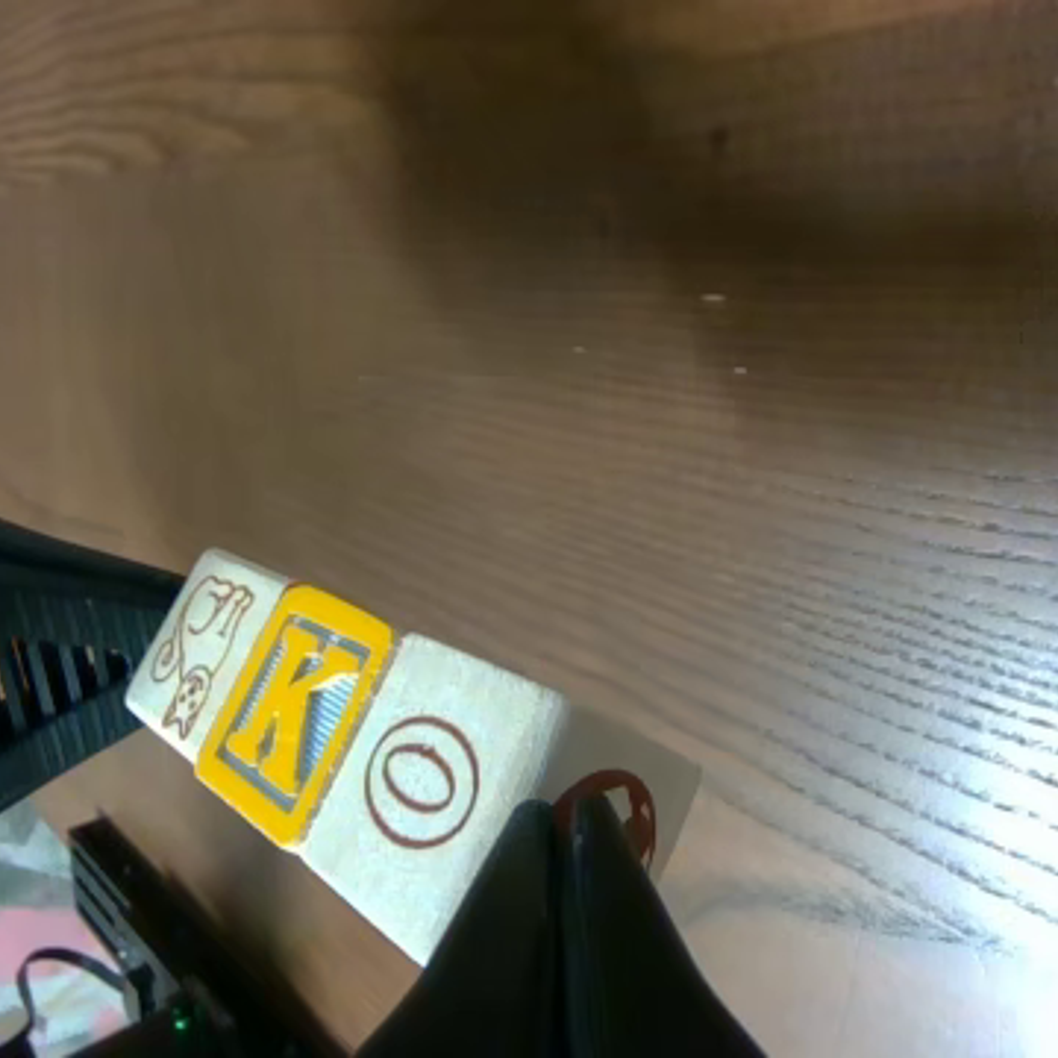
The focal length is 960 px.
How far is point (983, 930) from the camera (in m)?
0.193
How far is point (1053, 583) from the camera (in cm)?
17.4
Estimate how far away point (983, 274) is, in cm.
17.4
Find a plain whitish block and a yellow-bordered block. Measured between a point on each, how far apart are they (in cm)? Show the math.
Plain whitish block: pixel (189, 665), depth ~ 14.9 cm
Yellow-bordered block: pixel (315, 665), depth ~ 13.2 cm
Gap in the image plane ~ 2.4 cm
Depth gap = 14.9 - 13.2 = 1.7 cm
Distance = sqrt(gap in the image plane**2 + depth gap**2) = sqrt(2.4**2 + 1.7**2) = 2.9 cm
